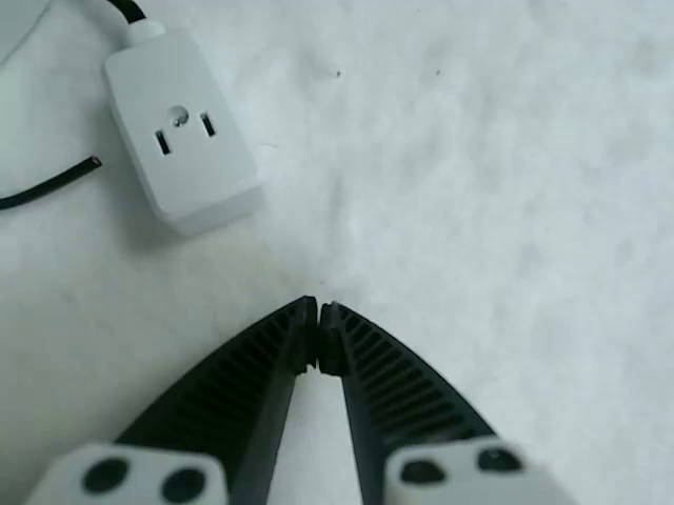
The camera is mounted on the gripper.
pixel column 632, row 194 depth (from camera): 0.147 m.
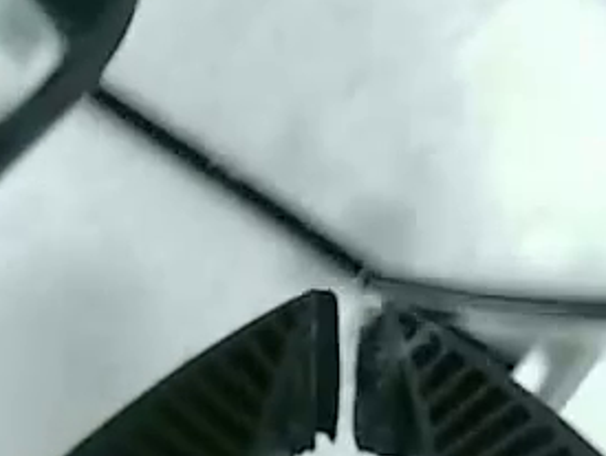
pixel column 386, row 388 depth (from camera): 0.125 m.
